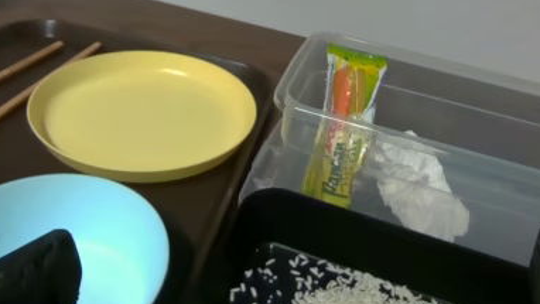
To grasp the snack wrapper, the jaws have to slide right.
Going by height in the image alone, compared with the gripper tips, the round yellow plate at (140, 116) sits higher.
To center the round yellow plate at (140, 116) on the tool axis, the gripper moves 14 cm left and 11 cm down.
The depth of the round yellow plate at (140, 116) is 40 cm.
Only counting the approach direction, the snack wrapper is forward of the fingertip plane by 26 cm.
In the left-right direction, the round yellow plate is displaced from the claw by 14 cm left.
